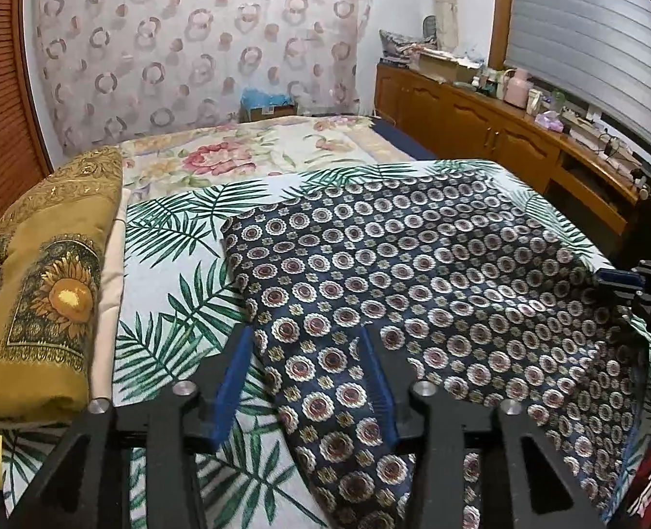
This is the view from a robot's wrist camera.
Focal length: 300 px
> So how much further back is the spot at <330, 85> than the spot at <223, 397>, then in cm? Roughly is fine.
174 centimeters.
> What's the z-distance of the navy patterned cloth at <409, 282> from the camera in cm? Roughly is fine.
20 centimeters.
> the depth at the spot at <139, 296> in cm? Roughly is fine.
19 centimeters.
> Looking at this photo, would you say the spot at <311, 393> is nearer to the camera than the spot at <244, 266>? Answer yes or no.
Yes.
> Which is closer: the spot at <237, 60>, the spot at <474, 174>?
The spot at <474, 174>.
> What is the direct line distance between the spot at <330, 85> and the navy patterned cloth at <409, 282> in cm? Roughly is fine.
204 centimeters.
